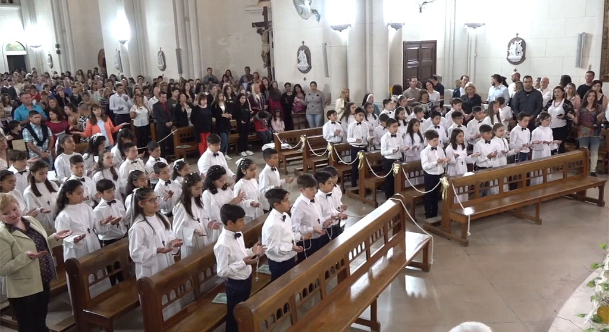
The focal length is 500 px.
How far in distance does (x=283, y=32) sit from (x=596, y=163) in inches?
333

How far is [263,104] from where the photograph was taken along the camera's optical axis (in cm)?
1311

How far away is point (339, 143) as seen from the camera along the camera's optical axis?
9297 mm

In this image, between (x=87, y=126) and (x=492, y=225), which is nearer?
(x=492, y=225)

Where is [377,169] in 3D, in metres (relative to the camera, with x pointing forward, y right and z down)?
(8.73, 1.28, 0.07)

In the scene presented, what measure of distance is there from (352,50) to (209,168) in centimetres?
662

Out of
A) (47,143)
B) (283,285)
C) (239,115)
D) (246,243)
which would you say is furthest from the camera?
(239,115)

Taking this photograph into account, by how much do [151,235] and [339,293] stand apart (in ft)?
5.87

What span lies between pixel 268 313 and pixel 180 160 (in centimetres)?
348

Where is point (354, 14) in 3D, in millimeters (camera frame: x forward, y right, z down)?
(11828, 1171, -3569)

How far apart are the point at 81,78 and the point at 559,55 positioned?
1681 centimetres

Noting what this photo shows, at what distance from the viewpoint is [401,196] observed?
5.60 meters

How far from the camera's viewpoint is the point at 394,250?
213 inches

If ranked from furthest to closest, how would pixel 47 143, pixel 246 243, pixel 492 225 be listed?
pixel 47 143
pixel 492 225
pixel 246 243

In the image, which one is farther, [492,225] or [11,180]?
[492,225]

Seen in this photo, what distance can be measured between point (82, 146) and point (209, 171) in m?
4.41

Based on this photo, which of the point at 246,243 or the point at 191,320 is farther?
the point at 246,243

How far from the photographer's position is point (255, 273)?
5.14 meters

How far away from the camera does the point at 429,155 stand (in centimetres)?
713

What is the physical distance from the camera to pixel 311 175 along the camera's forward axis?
17.0 ft

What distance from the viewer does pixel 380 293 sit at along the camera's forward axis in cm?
496

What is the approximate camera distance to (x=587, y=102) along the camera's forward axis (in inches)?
354

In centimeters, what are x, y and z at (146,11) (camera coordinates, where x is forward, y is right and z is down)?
(1797, -566, -553)
